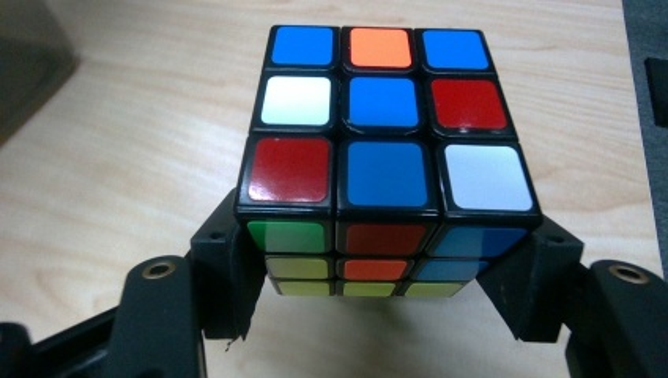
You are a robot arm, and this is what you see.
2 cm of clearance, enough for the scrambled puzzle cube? No
